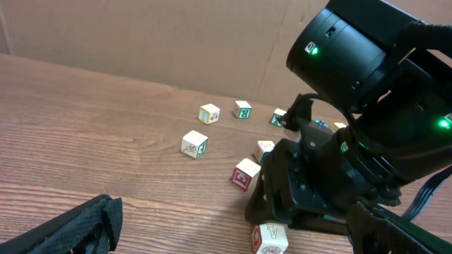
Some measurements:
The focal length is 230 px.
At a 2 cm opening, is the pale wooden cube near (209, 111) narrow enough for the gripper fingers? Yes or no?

No

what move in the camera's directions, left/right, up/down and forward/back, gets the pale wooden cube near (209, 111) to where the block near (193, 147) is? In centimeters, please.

left: 1.7; down: 6.2; back: 9.7

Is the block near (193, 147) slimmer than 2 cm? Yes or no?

No

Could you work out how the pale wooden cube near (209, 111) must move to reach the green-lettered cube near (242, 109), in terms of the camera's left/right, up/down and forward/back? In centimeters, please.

right: 7.0; up: 1.0; forward: 5.5

